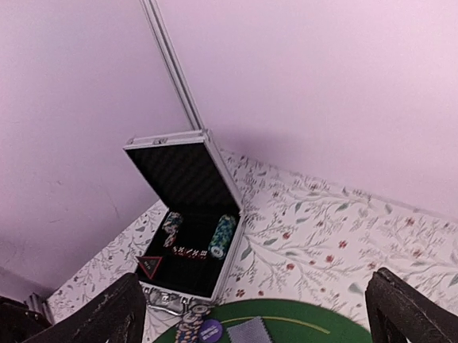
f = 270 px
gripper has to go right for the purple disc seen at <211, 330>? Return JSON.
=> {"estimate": false}
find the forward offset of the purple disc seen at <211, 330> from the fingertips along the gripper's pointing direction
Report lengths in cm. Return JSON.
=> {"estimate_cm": 16.1}
